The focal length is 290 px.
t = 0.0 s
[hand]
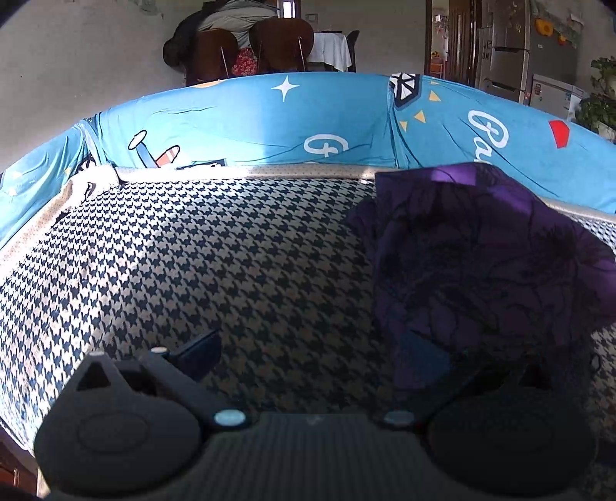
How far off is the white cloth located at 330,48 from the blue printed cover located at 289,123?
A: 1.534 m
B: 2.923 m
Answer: A
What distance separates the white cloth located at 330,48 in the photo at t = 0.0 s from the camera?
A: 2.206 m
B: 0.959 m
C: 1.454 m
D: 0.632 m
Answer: C
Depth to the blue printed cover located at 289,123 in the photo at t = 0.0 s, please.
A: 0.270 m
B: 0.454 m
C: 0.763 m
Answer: B
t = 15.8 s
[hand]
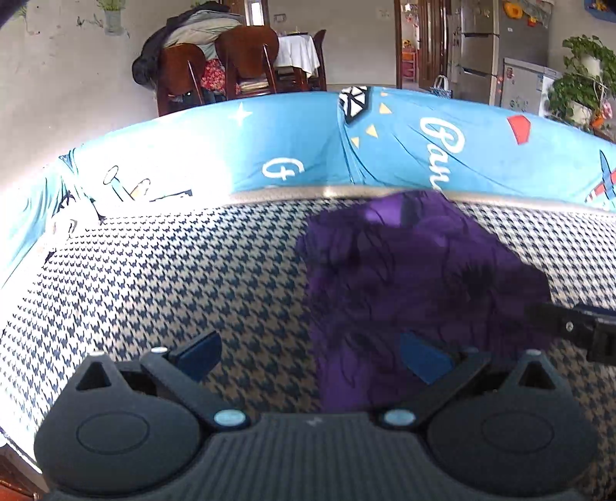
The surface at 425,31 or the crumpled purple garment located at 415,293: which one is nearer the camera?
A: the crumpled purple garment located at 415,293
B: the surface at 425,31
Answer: A
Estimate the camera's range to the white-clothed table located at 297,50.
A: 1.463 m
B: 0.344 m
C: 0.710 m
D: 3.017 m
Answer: A
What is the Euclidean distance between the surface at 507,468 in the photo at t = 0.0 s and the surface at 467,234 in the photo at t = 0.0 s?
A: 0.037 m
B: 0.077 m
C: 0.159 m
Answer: C
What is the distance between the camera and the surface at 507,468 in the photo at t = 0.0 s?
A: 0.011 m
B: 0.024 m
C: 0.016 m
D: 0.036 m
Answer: D
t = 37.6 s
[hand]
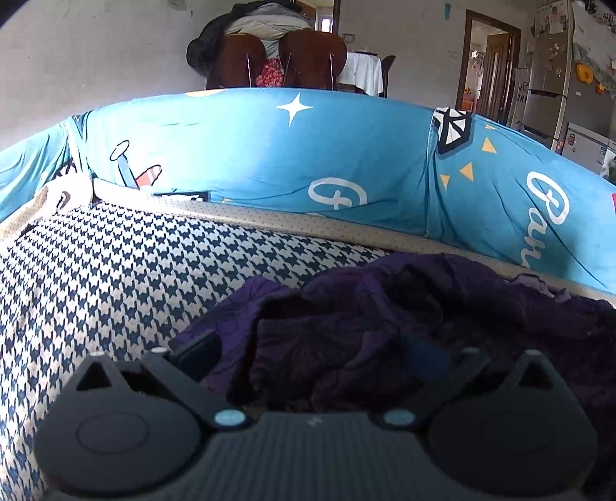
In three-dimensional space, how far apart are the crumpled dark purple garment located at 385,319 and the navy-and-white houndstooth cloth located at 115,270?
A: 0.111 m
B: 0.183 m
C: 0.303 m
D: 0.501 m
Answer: C
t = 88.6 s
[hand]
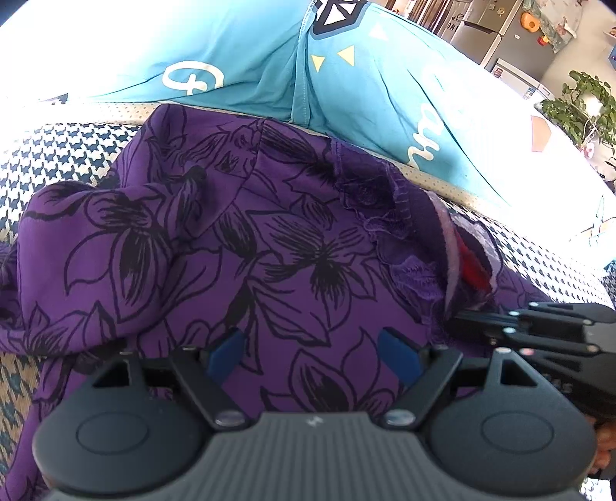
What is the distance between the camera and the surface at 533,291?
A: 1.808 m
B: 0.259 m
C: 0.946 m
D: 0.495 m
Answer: B
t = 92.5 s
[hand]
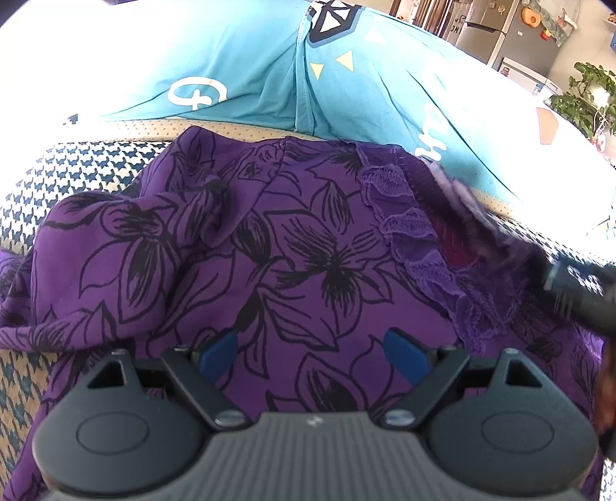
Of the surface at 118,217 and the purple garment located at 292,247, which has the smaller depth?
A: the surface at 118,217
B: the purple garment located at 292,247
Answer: A
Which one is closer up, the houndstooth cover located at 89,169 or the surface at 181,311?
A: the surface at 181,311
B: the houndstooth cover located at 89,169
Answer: A
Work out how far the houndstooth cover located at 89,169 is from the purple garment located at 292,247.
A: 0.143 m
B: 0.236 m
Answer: B
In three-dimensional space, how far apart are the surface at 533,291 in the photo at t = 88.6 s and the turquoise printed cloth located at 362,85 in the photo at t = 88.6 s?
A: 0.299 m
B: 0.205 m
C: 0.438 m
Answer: A
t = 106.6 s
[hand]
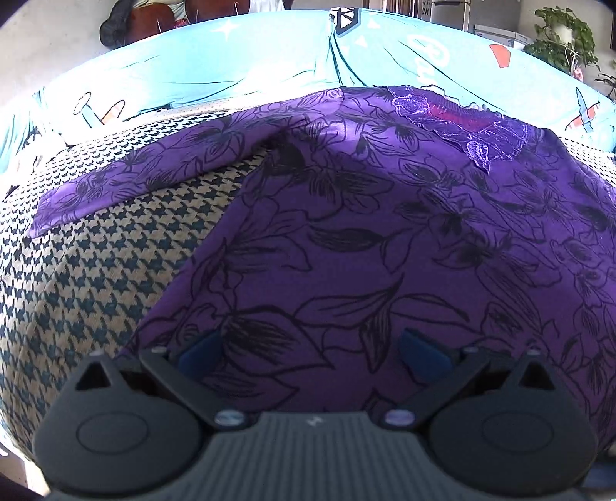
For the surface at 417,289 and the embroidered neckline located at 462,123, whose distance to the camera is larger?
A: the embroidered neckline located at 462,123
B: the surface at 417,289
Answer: A
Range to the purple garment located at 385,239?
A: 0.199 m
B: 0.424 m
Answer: A
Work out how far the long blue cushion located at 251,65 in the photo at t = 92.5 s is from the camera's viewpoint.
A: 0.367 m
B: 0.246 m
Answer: B
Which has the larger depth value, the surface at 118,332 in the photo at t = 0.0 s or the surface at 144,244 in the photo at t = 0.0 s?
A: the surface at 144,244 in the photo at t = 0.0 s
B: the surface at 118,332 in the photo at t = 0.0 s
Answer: A
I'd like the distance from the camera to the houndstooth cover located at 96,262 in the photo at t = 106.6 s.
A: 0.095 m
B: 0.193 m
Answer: B
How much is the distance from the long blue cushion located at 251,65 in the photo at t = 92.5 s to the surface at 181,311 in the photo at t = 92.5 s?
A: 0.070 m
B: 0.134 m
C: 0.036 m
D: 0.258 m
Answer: D
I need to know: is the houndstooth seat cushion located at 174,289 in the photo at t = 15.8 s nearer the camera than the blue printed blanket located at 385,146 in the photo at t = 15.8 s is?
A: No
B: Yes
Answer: B
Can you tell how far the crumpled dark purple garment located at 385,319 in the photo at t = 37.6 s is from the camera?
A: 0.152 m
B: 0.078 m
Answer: A
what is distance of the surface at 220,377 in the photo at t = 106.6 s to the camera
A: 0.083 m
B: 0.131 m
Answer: B
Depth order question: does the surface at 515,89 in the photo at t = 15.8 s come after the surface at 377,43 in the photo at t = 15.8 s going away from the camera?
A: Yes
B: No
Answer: B
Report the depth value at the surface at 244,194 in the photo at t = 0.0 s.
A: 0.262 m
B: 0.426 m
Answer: B
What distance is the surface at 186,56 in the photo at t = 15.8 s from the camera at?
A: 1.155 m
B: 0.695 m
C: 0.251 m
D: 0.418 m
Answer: A
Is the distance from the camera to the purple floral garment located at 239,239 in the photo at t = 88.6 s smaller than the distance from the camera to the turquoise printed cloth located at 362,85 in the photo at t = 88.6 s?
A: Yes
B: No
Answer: A
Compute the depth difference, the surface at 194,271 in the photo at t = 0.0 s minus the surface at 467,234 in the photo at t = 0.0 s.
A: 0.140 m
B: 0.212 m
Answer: A
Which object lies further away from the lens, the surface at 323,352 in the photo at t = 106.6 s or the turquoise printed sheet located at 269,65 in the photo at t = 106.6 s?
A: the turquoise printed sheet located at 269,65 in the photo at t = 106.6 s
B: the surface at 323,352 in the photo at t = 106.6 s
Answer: A
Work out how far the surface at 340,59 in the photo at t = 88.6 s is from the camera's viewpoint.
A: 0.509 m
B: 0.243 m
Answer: B
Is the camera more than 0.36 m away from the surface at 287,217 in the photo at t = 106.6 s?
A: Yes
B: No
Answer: B
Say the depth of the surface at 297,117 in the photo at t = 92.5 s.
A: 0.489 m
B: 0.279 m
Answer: B
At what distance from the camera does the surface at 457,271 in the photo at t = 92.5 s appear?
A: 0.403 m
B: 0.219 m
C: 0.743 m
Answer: B
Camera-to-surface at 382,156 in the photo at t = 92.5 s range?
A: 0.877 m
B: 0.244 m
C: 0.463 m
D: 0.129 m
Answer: B
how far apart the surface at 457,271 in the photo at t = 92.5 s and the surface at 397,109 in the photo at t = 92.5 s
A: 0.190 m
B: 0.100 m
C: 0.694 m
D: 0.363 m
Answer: A
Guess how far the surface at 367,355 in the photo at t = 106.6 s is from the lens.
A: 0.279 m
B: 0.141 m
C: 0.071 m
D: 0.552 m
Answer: B
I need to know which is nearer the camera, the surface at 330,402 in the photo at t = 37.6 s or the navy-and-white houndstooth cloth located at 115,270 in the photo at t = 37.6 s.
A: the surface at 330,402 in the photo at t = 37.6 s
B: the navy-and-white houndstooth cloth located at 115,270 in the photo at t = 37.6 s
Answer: A
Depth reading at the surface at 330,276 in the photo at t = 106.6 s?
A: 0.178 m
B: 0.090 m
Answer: A
